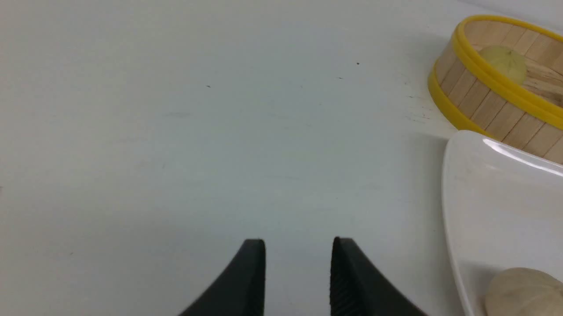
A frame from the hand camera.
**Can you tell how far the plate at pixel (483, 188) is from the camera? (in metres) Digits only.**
0.341

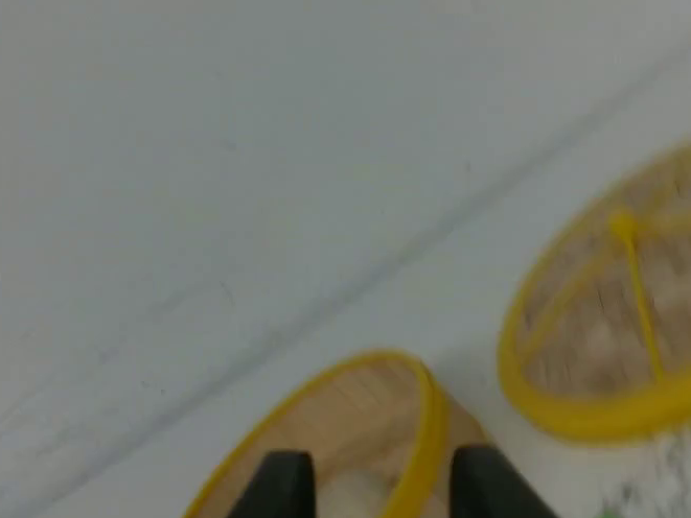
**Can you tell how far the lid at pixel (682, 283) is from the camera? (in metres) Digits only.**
0.443

